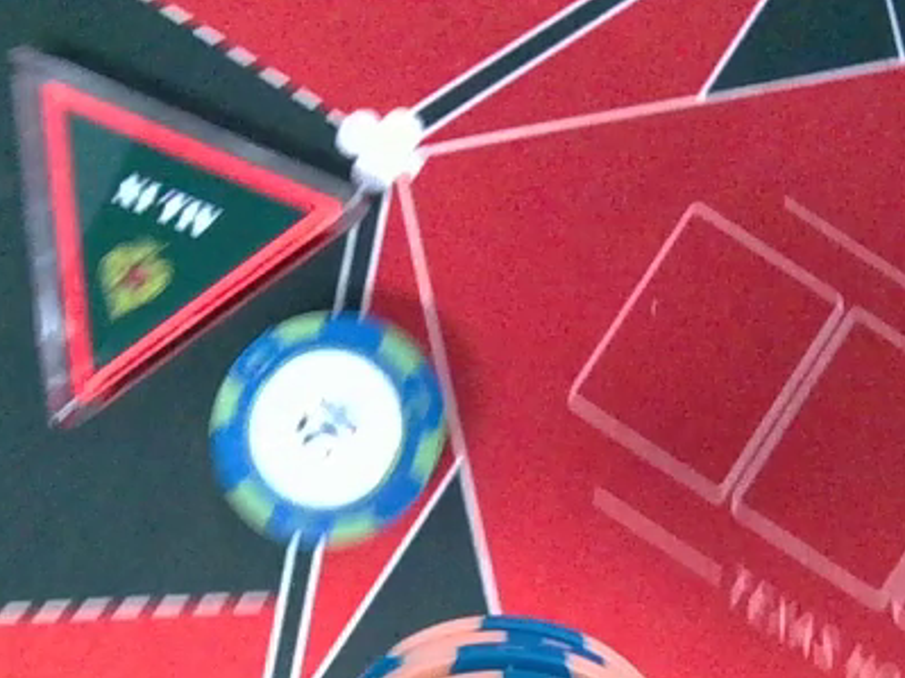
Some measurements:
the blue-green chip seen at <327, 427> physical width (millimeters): 41
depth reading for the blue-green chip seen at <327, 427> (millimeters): 155
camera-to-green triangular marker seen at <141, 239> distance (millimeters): 166
